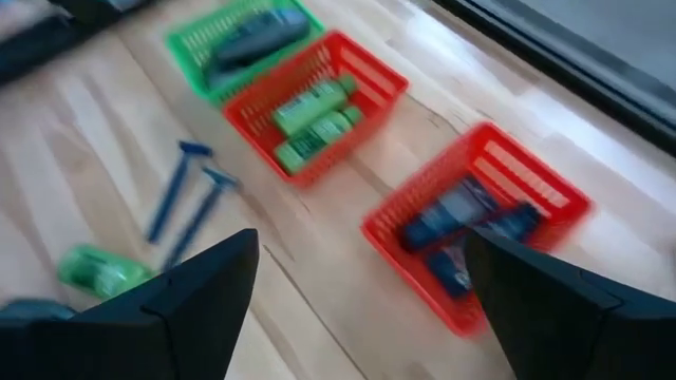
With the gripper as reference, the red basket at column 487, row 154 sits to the right.
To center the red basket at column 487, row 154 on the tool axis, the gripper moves 5.1 inches right and 1.1 inches down.
